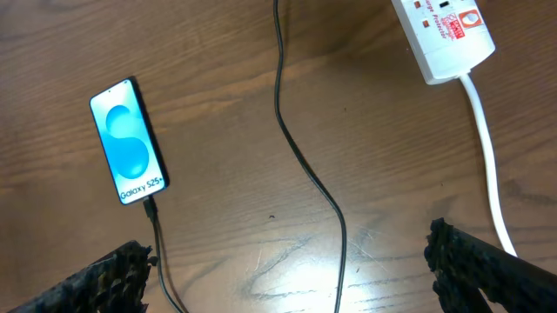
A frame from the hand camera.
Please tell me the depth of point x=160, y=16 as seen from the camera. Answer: 374 millimetres
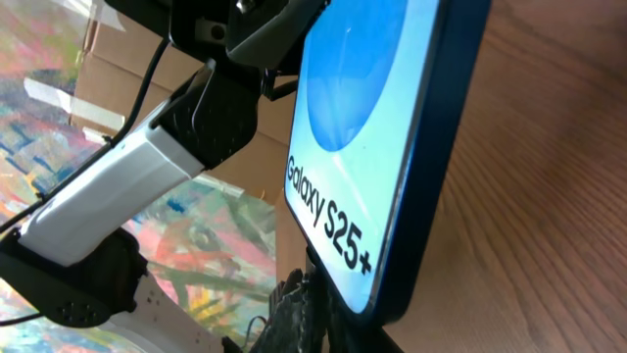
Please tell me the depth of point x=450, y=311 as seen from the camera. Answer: 344 millimetres
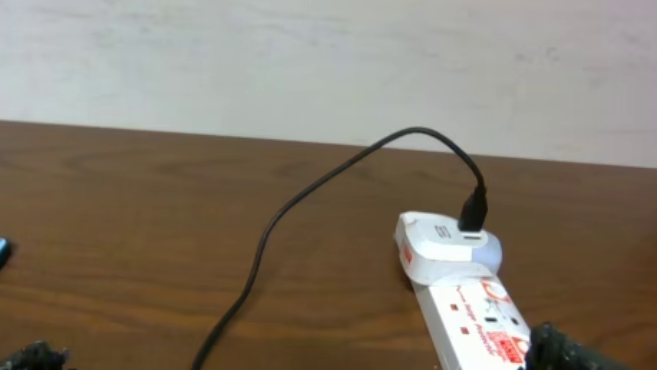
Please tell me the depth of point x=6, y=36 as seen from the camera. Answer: 530 millimetres
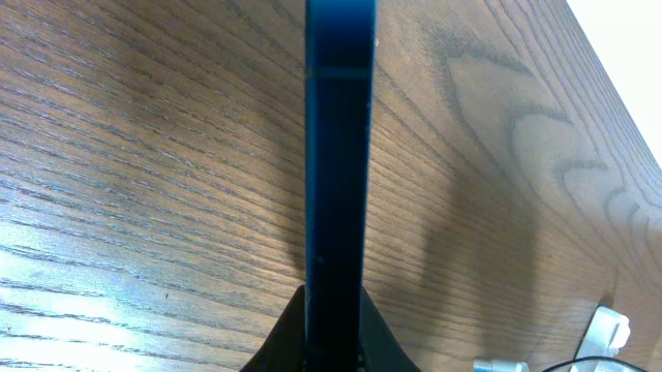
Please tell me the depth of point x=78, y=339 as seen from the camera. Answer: 134 millimetres
